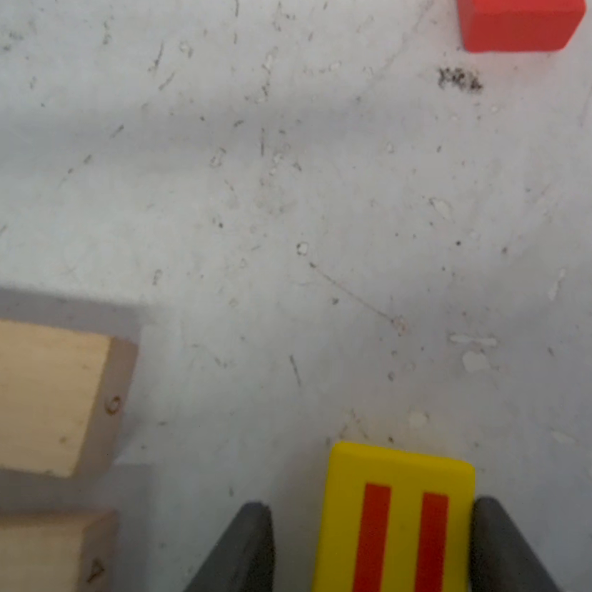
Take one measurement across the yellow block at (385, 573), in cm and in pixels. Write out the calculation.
True span ≈ 2.7 cm
Edges: (315, 565), (466, 584)
Span in the image = √((466 − 315)² + (584 − 565)²) = 152 px
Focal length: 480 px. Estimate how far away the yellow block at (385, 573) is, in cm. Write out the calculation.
Distance = focal length × true span / span in the image = 480 × 2.7 / 152 = 8.5 cm
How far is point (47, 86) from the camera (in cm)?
12.6
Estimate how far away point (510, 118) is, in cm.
13.1
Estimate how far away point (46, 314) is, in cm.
11.0
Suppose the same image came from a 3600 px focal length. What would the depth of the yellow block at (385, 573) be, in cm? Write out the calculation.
Distance = focal length × true span / span in the image = 3600 × 2.7 / 152 = 63.9 cm
